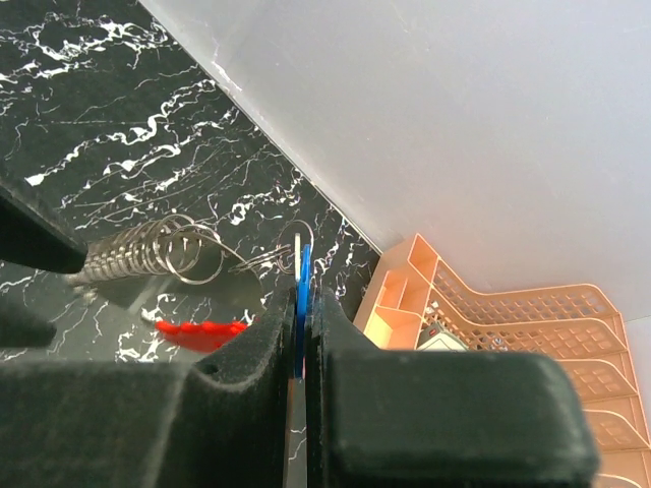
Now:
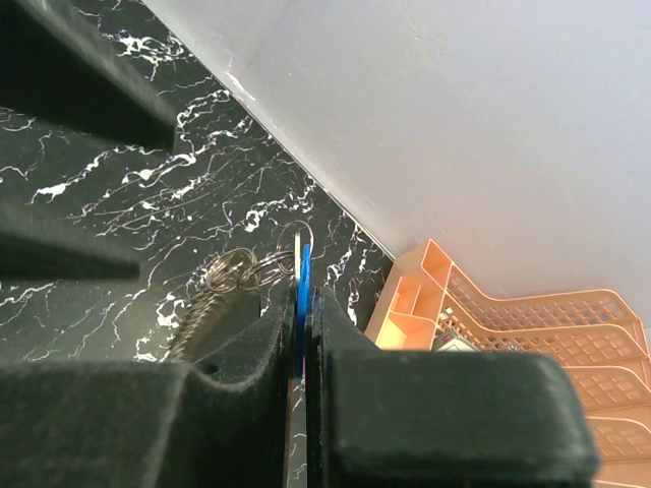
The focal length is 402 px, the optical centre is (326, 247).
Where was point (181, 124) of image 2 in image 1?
[165, 114]
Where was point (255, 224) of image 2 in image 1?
[241, 217]
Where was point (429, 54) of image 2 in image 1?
[418, 47]
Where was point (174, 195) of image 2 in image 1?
[158, 187]
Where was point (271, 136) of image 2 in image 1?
[257, 128]
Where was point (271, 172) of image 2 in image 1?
[257, 164]
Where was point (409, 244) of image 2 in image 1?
[396, 238]
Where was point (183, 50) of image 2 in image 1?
[167, 37]
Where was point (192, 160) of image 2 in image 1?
[177, 151]
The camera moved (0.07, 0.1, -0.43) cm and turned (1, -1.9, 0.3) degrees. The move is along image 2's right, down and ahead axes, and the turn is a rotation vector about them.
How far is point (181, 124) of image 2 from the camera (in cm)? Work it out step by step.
In image 1: (165, 114)
Lens distortion: small
Without the rotation = (165, 114) rotated by (-1, 1.9, -0.3) degrees = (180, 124)
Shift in x = 180 − 181 = -1 px, too small to triangulate
Estimated depth ≈ 60.0 cm
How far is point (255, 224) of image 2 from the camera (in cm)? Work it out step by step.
In image 1: (241, 217)
Lens distortion: small
Without the rotation = (241, 217) rotated by (-1, 1.9, -0.3) degrees = (255, 225)
Shift in y = 225 − 224 = 1 px, too small to triangulate
Estimated depth ≈ 60.5 cm
